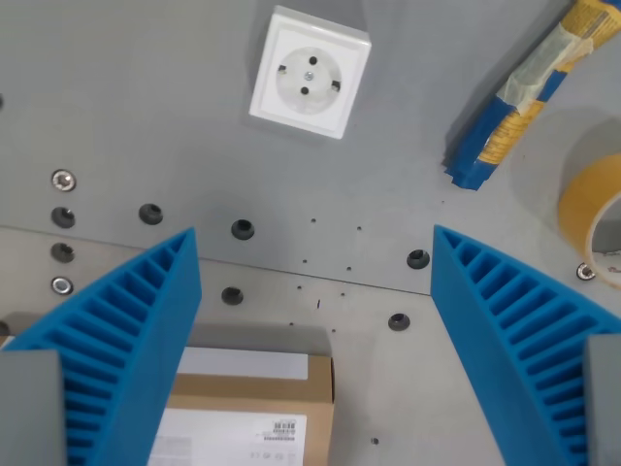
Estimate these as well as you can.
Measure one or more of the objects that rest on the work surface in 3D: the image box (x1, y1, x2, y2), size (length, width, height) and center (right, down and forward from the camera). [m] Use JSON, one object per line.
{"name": "white power socket", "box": [249, 6, 371, 139], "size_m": [0.064, 0.061, 0.052], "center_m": [-0.001, -0.105, 0.379]}

